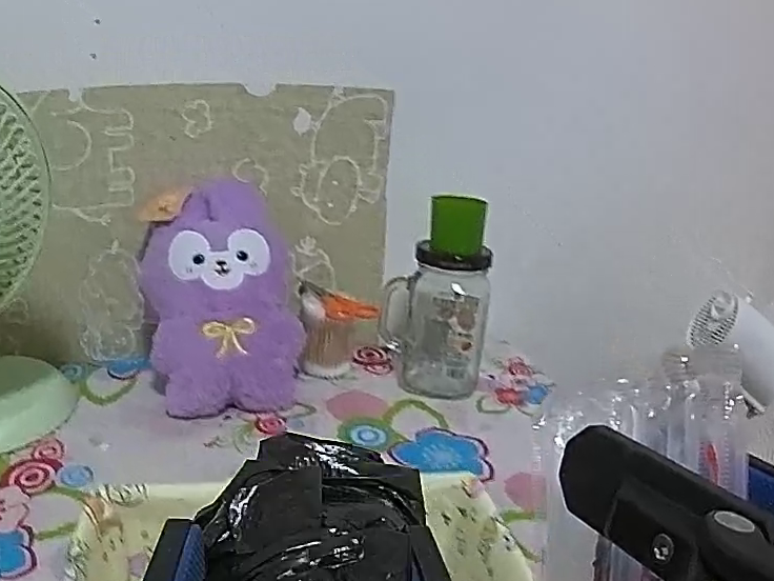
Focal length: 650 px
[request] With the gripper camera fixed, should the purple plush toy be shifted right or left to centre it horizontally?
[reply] Right
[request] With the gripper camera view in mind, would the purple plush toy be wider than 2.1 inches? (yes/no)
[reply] Yes
